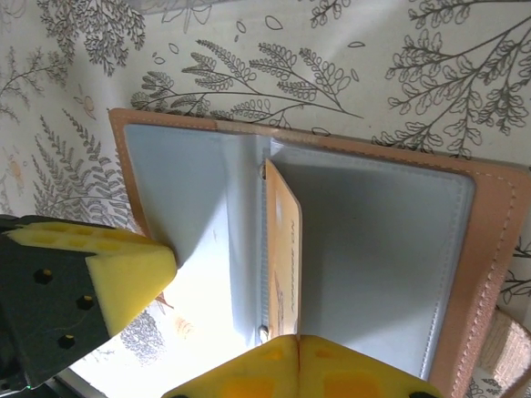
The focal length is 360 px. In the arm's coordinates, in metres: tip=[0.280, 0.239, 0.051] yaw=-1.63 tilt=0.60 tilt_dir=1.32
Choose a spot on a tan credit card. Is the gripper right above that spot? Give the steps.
Tan credit card: at (284, 211)
Spot straight below the gripper: (356, 292)
Error right in the image ≈ -0.019 m
Error up in the image ≈ 0.030 m
Image right, in the arm's axes = (cos(yaw), sin(yaw)) = (cos(-1.63), sin(-1.63)) = (-0.059, -0.998)
Image up, in the arm's axes = (-sin(yaw), cos(yaw)) = (0.998, -0.059)
Move = error right · image right + error up · image up = -0.019 · (-0.059, -0.998) + 0.030 · (0.998, -0.059) = (0.031, 0.017) m
Target = tip + move = (0.280, 0.239) + (0.031, 0.017) = (0.311, 0.256) m
Length of the move = √(0.031² + 0.017²) = 0.035 m
Lined up (within 0.02 m)? 0.035 ≥ 0.02, so no
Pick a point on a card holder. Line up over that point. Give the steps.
Card holder: at (420, 228)
Spot straight below the gripper: (356, 292)
Error right in the image ≈ 0.018 m
Error up in the image ≈ 0.026 m
Image right, in the arm's axes = (cos(yaw), sin(yaw)) = (cos(-1.63), sin(-1.63)) = (-0.059, -0.998)
Image up, in the arm's axes = (-sin(yaw), cos(yaw)) = (0.998, -0.059)
Move = error right · image right + error up · image up = 0.018 · (-0.059, -0.998) + 0.026 · (0.998, -0.059) = (0.025, -0.019) m
Target = tip + move = (0.280, 0.239) + (0.025, -0.019) = (0.305, 0.220) m
Length of the move = √(0.025² + (-0.019)²) = 0.031 m
Lined up before moving (within 0.02 m)? 0.031 ≥ 0.02, so no
